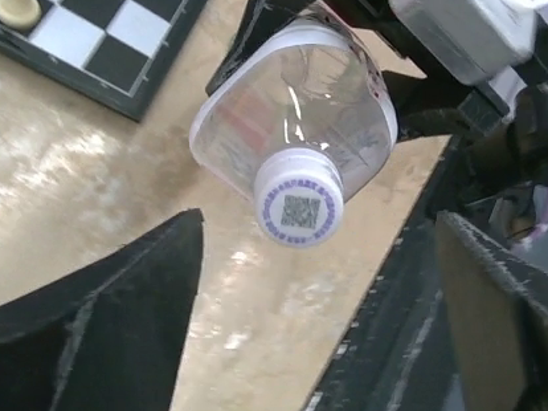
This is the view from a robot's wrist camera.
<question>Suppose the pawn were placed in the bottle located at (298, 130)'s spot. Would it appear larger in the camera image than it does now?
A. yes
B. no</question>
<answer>A</answer>
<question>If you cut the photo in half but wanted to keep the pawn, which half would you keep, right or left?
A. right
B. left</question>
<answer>B</answer>
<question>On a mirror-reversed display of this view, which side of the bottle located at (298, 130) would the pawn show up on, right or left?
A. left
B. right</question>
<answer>B</answer>
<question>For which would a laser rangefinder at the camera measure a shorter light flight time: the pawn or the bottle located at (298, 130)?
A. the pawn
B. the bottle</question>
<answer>B</answer>
